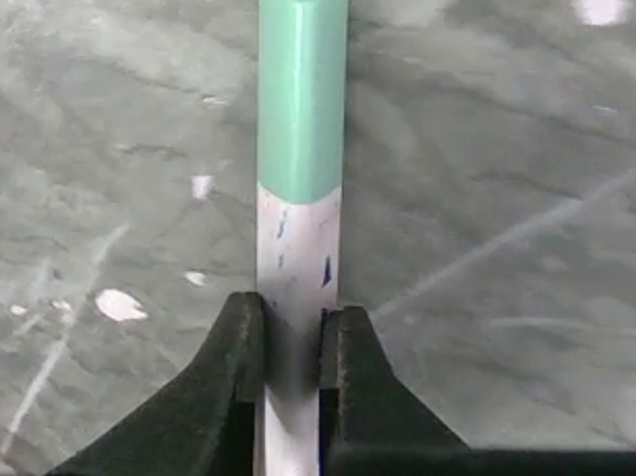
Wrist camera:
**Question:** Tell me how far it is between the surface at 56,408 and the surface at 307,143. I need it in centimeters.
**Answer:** 8.1cm

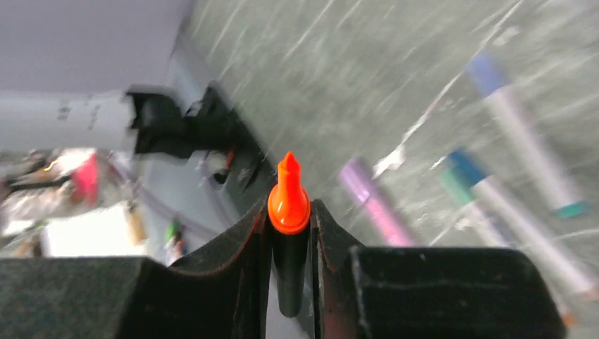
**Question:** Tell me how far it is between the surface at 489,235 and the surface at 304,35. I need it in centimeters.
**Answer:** 28.2cm

